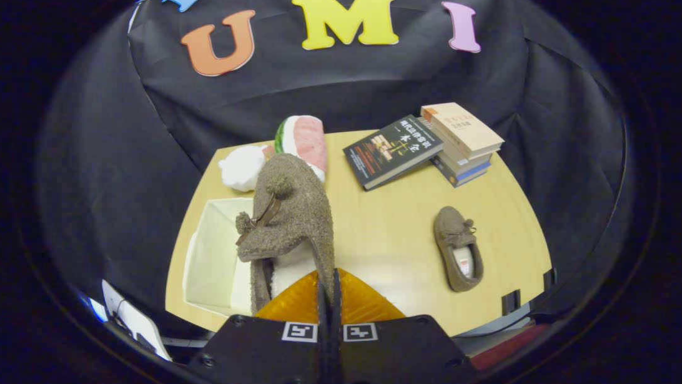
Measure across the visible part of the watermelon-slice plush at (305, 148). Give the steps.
True size ≈ 14.9 cm
Opposite edges: (275, 148), (326, 148)
Size in pixels = 326 − 275 = 51 px
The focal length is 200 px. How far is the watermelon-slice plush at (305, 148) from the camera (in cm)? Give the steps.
Depth = focal length × true size ÷ size in pixels = 200 × 14.9 ÷ 51 = 58.4 cm
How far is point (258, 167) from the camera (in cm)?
57.8
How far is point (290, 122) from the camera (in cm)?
59.5
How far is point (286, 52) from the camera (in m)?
0.587
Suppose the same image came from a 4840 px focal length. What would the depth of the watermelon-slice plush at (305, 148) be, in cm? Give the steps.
Depth = focal length × true size ÷ size in pixels = 4840 × 14.9 ÷ 51 = 1414.0 cm
